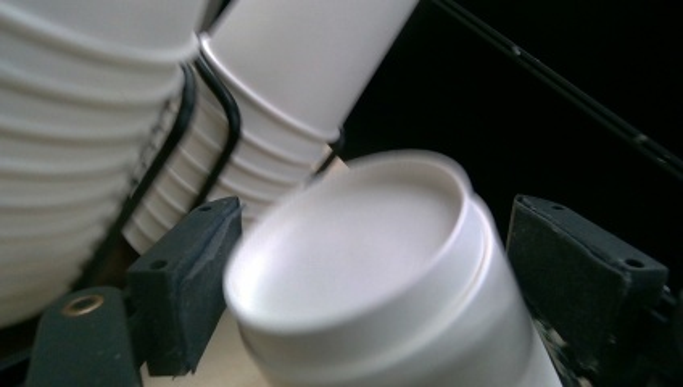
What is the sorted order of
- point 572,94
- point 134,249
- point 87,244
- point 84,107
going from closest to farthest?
1. point 84,107
2. point 87,244
3. point 134,249
4. point 572,94

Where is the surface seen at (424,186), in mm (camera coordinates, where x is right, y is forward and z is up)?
(21, 89, 2)

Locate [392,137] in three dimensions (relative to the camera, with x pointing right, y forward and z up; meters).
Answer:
(0.177, 1.231, 0.197)

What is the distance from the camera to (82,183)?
121 millimetres

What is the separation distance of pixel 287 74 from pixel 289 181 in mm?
59

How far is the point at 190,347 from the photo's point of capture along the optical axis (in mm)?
70

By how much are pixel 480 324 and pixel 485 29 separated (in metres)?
1.211

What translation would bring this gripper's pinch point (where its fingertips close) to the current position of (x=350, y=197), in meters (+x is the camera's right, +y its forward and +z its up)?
(-0.007, -0.021, 0.006)

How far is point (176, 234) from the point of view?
0.259ft

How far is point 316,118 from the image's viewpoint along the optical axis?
0.177 meters

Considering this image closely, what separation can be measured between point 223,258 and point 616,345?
0.083 m

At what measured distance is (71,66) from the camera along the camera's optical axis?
9.0 cm

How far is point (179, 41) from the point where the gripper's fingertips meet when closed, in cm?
8.5

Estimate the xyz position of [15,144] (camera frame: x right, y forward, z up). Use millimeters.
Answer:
(-91, 97, 14)

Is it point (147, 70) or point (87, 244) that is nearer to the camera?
point (147, 70)

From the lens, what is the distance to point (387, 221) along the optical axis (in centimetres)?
8.4

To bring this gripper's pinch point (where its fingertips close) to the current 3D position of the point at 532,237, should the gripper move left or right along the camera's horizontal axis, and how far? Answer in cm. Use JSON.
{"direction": "right", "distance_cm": 3.7}

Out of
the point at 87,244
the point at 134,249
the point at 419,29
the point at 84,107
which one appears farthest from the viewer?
the point at 419,29

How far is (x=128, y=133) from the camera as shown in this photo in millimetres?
119

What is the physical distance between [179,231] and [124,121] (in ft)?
0.190

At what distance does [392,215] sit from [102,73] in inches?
3.48

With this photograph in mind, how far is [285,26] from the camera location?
0.157 metres

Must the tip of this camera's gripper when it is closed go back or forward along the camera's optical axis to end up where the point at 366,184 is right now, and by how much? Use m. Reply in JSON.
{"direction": "back", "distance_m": 0.019}

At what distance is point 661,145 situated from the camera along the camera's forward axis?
0.880m

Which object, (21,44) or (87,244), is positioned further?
(87,244)

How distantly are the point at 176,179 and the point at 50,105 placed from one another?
0.283 feet

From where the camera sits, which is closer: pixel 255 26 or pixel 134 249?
pixel 255 26
